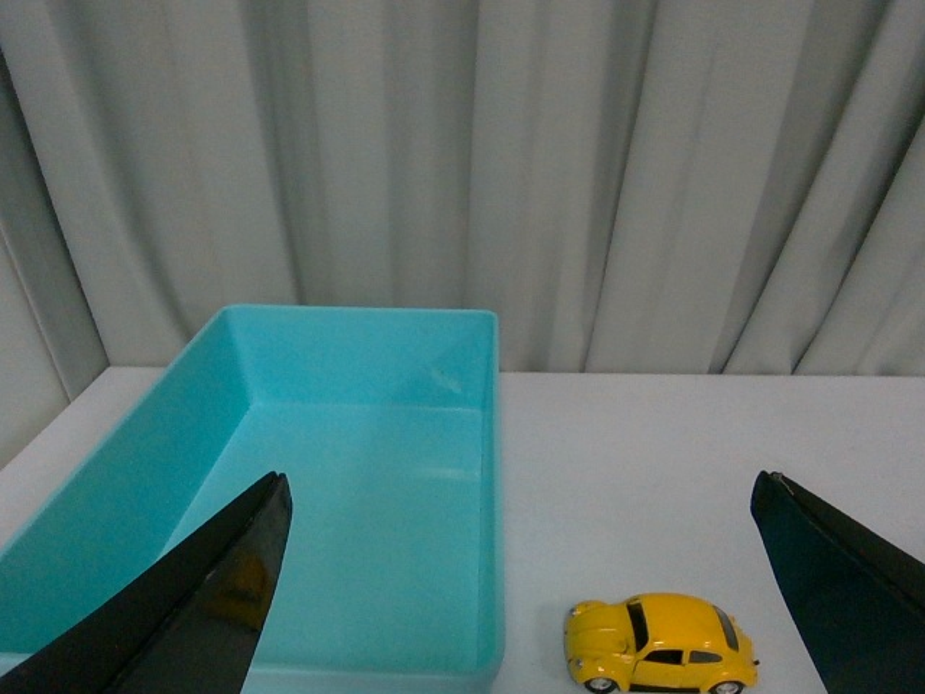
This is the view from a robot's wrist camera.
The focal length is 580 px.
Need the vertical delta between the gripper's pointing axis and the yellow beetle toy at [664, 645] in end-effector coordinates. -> 0.217m down.
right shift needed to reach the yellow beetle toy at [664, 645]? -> Yes.
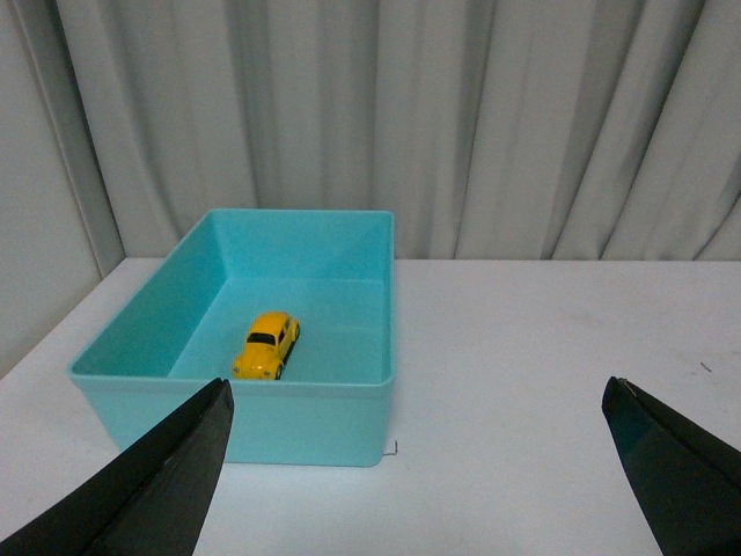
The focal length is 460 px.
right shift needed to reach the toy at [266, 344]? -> No.
